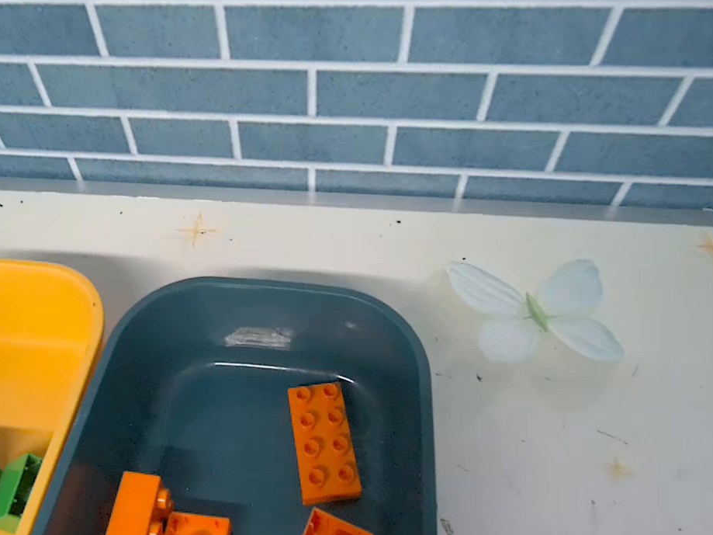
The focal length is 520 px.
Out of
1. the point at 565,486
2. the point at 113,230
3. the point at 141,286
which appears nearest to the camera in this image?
the point at 565,486

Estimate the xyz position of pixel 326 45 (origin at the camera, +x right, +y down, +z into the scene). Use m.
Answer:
(-0.024, -0.141, 0.381)

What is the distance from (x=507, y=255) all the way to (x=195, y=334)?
23.3cm

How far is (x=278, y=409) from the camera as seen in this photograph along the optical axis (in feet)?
1.00

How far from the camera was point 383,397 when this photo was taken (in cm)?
30.6

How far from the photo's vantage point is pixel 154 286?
0.36m

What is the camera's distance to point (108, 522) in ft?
0.79

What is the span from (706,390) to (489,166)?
20.6 centimetres

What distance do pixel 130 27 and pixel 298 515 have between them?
0.33 metres

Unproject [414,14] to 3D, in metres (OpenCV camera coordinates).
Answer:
(0.034, -0.150, 0.369)

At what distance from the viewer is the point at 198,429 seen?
29.0cm

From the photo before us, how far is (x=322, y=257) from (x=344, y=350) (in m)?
0.10

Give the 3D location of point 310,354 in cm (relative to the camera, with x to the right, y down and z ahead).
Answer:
(-2.9, 5.1, 31.4)

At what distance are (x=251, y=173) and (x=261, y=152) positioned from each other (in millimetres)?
23

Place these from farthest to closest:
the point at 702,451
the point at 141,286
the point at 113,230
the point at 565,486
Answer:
the point at 113,230, the point at 141,286, the point at 702,451, the point at 565,486

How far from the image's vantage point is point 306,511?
268 mm

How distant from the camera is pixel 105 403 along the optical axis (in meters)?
0.24

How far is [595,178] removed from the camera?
0.46 meters

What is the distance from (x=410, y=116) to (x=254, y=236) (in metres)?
0.14

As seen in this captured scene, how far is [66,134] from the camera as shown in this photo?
43.1 centimetres

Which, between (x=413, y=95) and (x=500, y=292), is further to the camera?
(x=413, y=95)

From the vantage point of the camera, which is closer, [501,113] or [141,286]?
[141,286]

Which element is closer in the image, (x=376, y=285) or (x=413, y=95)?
(x=376, y=285)
